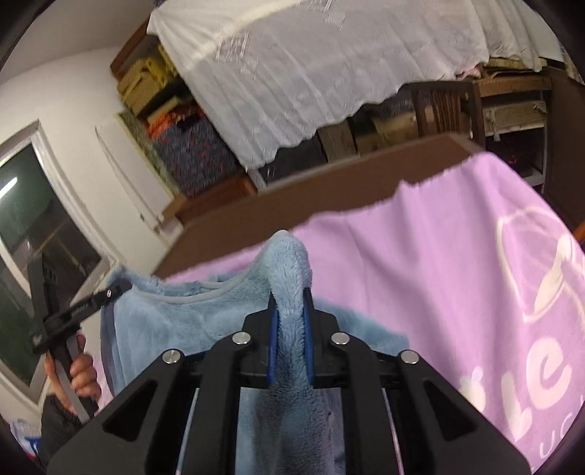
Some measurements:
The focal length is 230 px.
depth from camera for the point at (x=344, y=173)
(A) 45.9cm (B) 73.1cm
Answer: (A) 45.9cm
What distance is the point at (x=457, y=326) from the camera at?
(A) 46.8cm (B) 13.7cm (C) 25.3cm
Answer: (B) 13.7cm
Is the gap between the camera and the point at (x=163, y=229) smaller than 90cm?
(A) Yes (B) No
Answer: (B) No
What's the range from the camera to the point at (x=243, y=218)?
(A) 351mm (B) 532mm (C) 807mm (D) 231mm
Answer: (B) 532mm
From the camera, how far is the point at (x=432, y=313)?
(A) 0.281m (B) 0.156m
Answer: (B) 0.156m
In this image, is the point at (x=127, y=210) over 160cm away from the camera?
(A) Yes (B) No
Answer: (B) No
